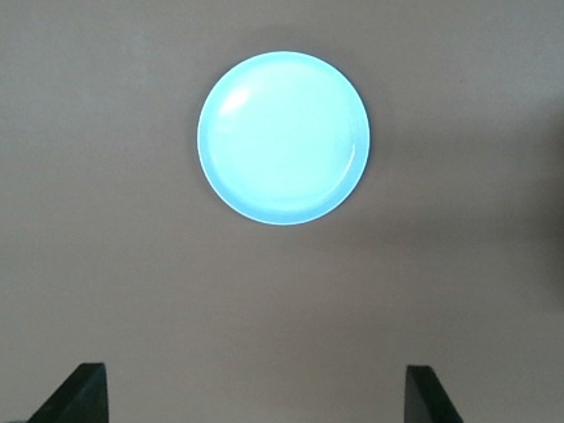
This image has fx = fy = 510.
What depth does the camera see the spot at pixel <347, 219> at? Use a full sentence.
From the lens, the spot at pixel <347, 219> is about 580 mm away.
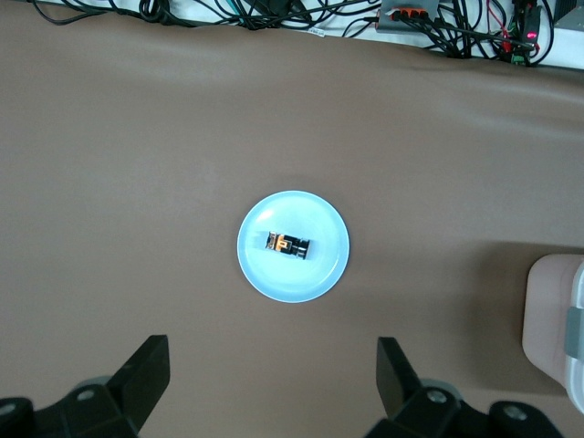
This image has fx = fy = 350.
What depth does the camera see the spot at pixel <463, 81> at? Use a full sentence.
From the lens, the spot at pixel <463, 81> is about 610 mm away.
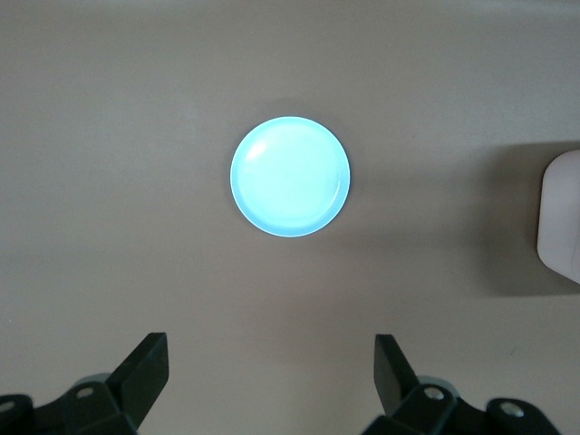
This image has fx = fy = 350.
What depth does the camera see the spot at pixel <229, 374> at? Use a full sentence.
From the lens, the spot at pixel <229, 374> is about 624 mm away.
